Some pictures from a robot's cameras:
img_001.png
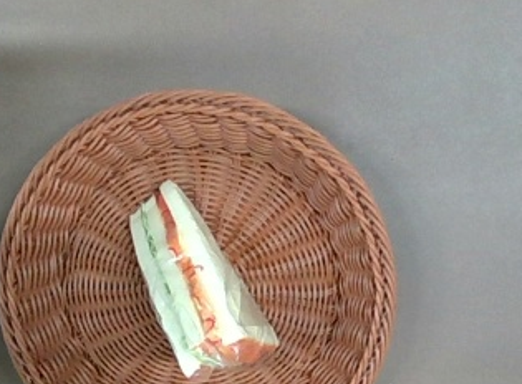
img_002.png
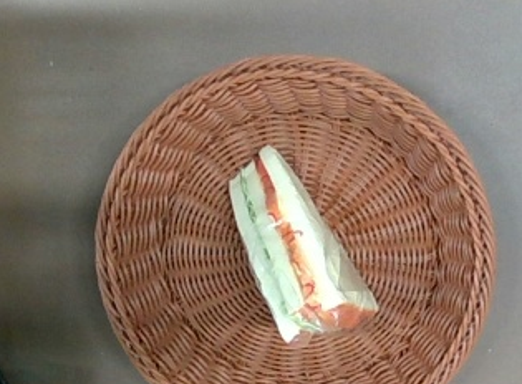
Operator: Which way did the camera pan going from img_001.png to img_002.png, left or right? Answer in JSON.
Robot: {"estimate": "left"}
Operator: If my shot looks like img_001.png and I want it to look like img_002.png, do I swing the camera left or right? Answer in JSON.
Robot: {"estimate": "left"}
